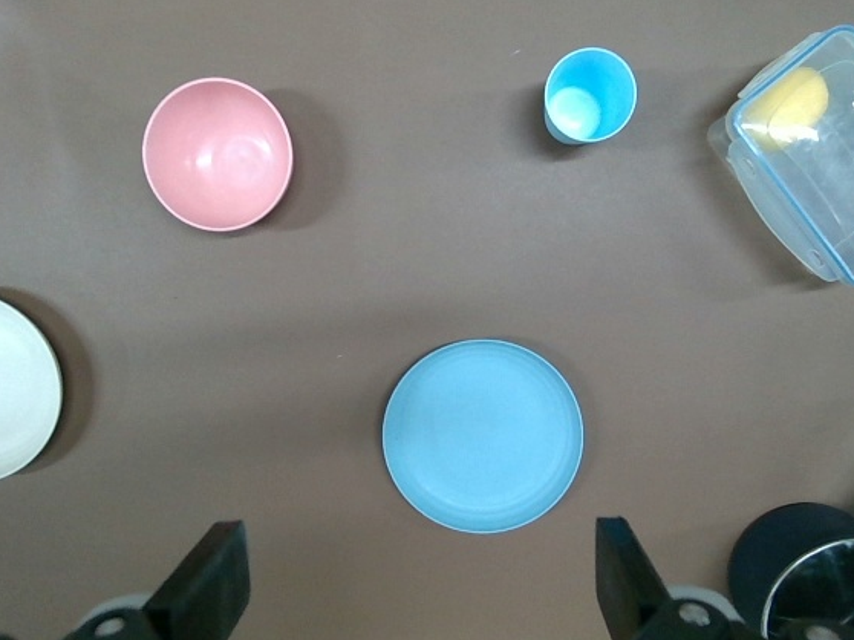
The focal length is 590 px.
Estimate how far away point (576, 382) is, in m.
0.607
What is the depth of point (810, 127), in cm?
53.7
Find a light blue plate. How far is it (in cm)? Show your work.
Position in the image: (481, 417)
Edge pixels: (383, 436), (582, 436)
Span in pixels = 582 − 383 = 199 px
Actual span ≈ 20.3 cm
Depth = focal length × actual span ÷ span in pixels = 590 × 20.3 ÷ 199 = 60.2 cm
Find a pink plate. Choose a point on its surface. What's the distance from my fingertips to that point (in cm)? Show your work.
Where the fingertips would meet: pixel (424, 527), depth ≈ 16.4 cm
Pink plate: pixel (216, 141), depth ≈ 56.4 cm
Forward = object depth − fingertip depth = 56.4 − 16.4 = 40.0 cm
Right of the fingertips ≈ -22.5 cm
Down from the fingertips ≈ -22.3 cm
Total distance = √(forward² + right² + down²) = √(40.0² + (-22.5)² + (-22.3)²) = 51.0 cm
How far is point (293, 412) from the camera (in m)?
0.615
